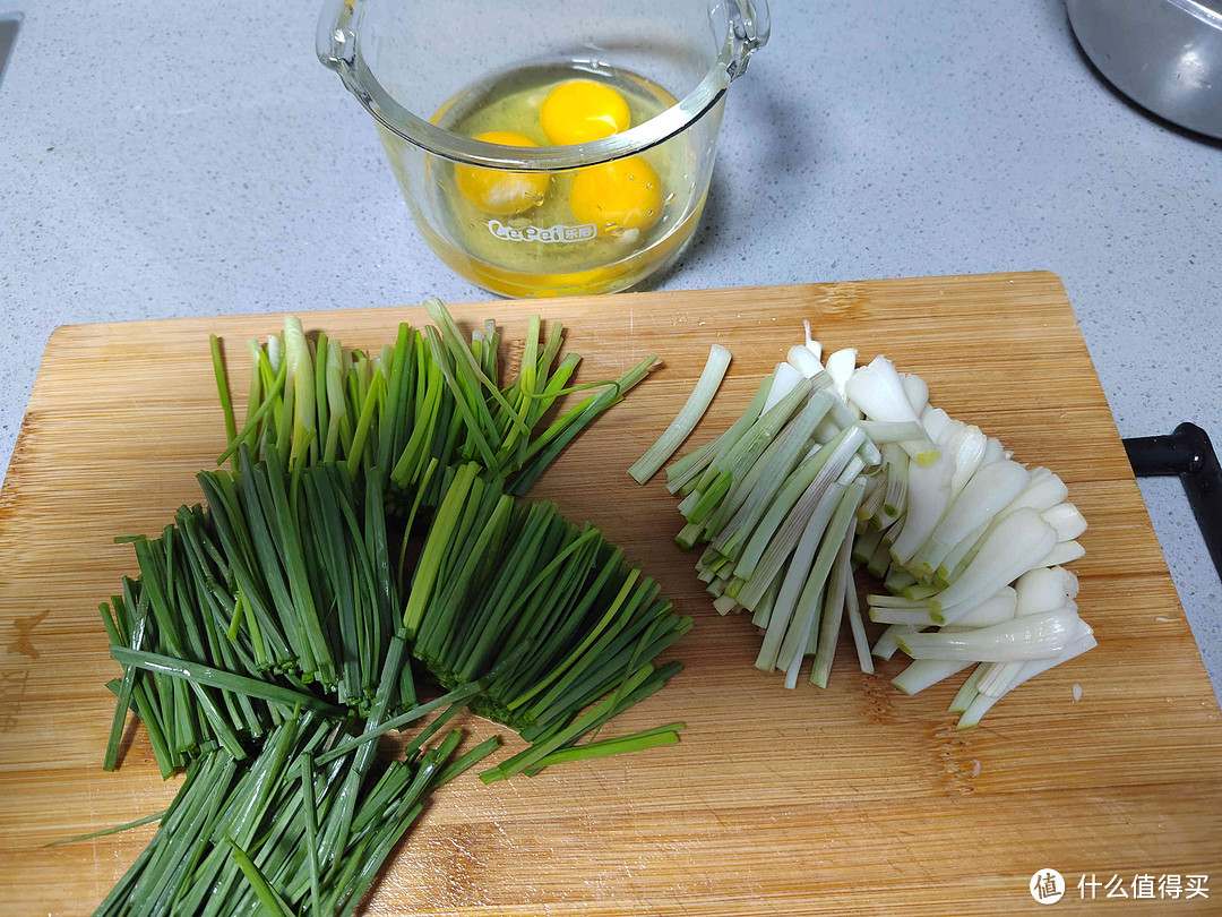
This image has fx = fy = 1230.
Prompt: What's the 3D distance the chive green stalk located at (685, 416) to the raw egg yolk located at (617, 196)?
Options: 0.06 m | 0.02 m | 0.09 m | 0.03 m
Response: 0.09 m

Prompt: Judging by the image, how wide do you think the raw egg yolk located at (617, 196) is?
Options: 0.04 m | 0.08 m
Response: 0.04 m

Prompt: how long the chive green stalk located at (685, 416) is?
Options: 0.02 m | 0.01 m | 0.03 m | 0.06 m
Response: 0.06 m

